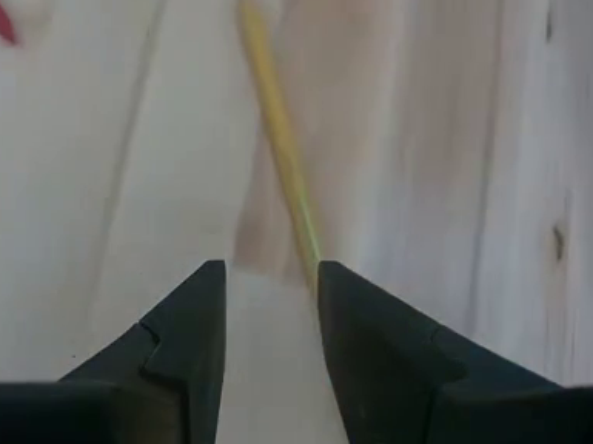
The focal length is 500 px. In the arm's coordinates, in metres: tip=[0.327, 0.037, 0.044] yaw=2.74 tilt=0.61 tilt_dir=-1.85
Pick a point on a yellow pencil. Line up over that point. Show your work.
Yellow pencil: pixel (256, 34)
Where the gripper would land: (271, 294)
Offset right in the image ≈ -0.004 m
Offset up in the image ≈ 0.093 m
Image right, in the arm's axes = (cos(yaw), sin(yaw)) = (cos(2.74), sin(2.74)) = (-0.920, 0.391)
Image up, in the arm's axes = (-sin(yaw), cos(yaw)) = (-0.391, -0.920)
Move = offset right × image right + offset up × image up = -0.004 × (-0.920, 0.391) + 0.093 × (-0.391, -0.920) = (-0.033, -0.087) m
Target = tip + move = (0.327, 0.037) + (-0.033, -0.087) = (0.294, -0.050) m
Distance to move = √((-0.033)² + (-0.087)²) = 0.093 m
Lined up already (within 0.02 m)? 0.093 ≥ 0.02, so no
